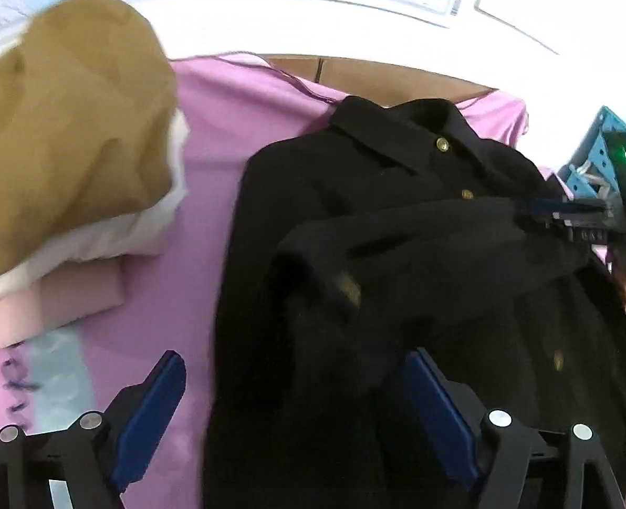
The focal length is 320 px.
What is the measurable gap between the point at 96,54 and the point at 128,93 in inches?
1.84

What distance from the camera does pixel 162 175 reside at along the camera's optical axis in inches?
5.76

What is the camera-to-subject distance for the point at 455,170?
0.299 meters

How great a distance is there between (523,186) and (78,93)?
1.332ft

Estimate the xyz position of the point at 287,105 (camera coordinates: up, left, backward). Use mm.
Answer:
(163, 27, -328)

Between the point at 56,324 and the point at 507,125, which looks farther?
the point at 507,125

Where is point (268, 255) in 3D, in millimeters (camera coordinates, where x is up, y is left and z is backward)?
(-1, 28, -206)

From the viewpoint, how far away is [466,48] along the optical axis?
0.343 metres

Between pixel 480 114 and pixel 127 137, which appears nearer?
pixel 127 137

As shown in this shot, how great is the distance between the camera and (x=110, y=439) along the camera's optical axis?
0.058 meters

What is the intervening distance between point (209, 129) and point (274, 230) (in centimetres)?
17.4

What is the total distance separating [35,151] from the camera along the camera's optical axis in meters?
0.094

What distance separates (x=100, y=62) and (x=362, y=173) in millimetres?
212

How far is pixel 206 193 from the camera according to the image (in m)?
0.236

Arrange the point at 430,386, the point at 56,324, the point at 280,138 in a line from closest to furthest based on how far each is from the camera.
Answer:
the point at 430,386 → the point at 56,324 → the point at 280,138

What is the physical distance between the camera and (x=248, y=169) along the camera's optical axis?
253 mm

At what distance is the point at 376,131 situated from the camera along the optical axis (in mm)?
300
